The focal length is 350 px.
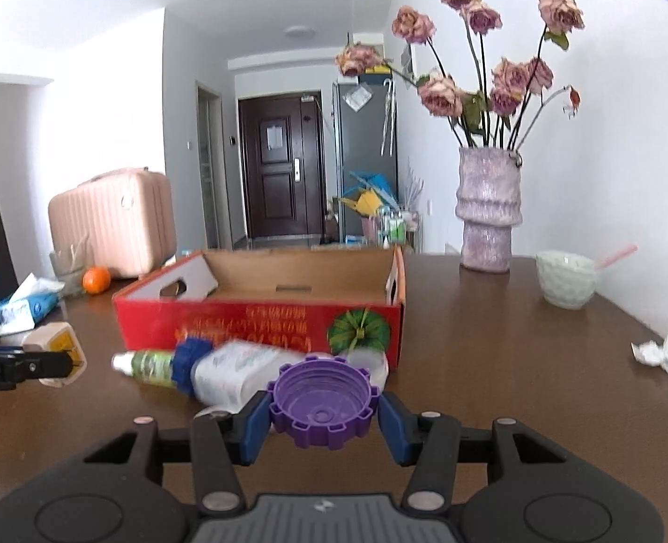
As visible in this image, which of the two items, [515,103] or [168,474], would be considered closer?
[168,474]

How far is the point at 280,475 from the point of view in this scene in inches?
7.95

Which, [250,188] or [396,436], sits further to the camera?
[250,188]

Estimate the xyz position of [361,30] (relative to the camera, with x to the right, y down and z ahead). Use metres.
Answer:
(0.320, -2.716, 3.199)

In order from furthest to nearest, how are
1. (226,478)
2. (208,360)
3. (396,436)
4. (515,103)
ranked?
(515,103) > (208,360) > (396,436) > (226,478)

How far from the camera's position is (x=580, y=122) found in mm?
538

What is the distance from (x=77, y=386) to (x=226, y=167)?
172.38 inches

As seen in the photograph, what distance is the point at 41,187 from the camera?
2.620m

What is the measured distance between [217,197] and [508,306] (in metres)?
4.149

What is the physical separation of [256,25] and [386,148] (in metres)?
2.061

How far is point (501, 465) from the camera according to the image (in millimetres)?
62

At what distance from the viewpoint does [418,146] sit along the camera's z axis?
7.185ft

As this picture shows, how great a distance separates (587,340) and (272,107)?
197.75 inches

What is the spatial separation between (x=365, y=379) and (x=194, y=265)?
46.3cm

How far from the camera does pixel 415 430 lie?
0.308 feet

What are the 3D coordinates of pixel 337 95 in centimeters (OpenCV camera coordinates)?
(4.0, -163.9, 293.6)

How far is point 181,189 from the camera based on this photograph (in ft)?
9.972

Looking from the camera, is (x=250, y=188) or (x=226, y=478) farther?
(x=250, y=188)

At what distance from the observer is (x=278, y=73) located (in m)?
4.398

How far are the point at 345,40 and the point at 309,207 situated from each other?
8.018 ft

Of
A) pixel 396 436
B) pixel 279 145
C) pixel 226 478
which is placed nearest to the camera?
pixel 226 478

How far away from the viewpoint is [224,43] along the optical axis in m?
3.466

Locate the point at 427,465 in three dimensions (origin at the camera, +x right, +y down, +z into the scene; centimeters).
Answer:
(2.1, 4.1, 6.5)
